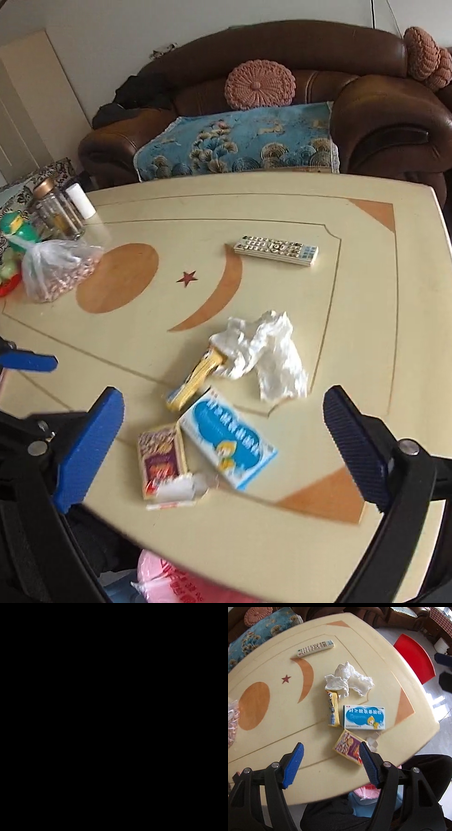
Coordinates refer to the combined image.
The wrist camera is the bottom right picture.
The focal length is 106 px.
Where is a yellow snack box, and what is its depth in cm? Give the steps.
Pixel: (348, 747)
Endpoints: (346, 758), (358, 737)
Size in the image = sqrt((358 - 346)^2 + (758 - 737)^2) = 24 px
Actual size ≈ 5.9 cm
Depth = focal length * actual size / size in the image = 106 * 5.9 / 24 = 26.1 cm
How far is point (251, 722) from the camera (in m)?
0.306
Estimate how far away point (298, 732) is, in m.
0.286
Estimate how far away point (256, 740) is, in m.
0.291
